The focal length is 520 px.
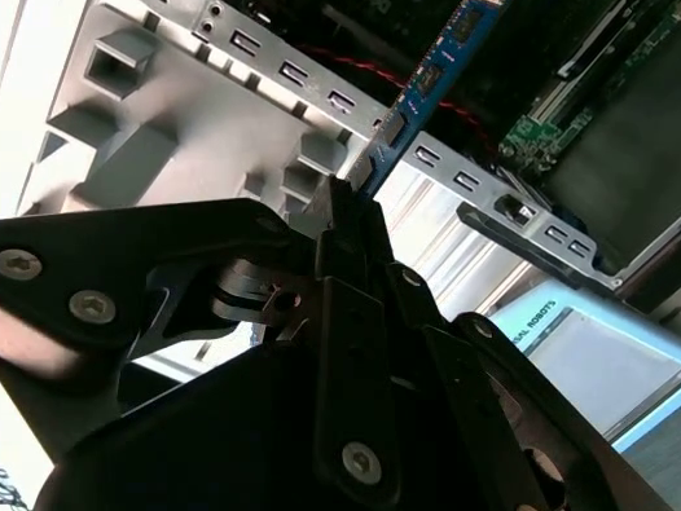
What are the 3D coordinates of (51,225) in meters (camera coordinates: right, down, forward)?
(-0.049, -0.005, 0.084)

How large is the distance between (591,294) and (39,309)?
44.9 centimetres

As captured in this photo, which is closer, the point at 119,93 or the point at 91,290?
the point at 91,290

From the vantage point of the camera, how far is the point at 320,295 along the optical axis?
0.101m

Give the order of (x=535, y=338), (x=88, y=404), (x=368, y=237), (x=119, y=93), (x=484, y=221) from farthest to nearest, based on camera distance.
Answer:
1. (x=535, y=338)
2. (x=119, y=93)
3. (x=484, y=221)
4. (x=368, y=237)
5. (x=88, y=404)

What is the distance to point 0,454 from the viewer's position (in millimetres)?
74

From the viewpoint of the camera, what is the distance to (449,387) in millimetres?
90

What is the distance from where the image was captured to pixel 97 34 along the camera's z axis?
341 millimetres

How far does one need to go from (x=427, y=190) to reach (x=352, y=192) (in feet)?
0.876

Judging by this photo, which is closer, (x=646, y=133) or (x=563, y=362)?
(x=646, y=133)

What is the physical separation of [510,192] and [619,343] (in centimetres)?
32.1

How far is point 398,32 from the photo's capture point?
341 mm

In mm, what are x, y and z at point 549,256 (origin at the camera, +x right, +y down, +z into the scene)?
(111, 1, 278)

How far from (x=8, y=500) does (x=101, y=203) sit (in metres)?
1.884

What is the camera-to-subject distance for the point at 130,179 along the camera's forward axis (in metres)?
0.303

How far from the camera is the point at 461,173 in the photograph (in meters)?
0.227

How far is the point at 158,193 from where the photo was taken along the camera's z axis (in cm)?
40.3

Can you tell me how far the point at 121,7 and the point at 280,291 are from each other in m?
0.315

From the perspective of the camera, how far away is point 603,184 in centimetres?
34.4

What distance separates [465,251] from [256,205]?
13.86 inches

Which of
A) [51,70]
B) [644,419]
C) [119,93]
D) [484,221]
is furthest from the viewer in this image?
[644,419]

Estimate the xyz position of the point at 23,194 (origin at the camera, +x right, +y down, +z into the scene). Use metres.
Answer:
(-0.259, -0.050, 0.402)

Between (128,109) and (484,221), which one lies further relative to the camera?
(128,109)
